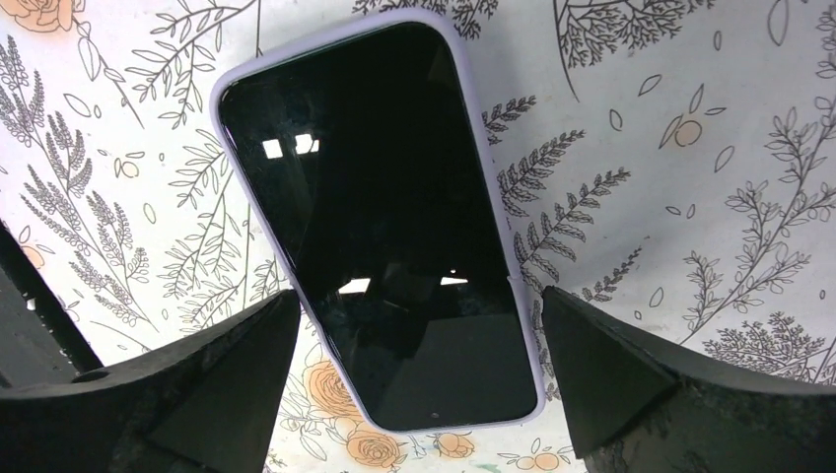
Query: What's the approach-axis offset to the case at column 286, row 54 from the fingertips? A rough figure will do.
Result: 3 cm
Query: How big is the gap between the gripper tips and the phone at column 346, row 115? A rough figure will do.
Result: 7 cm
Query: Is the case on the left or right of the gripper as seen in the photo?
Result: left
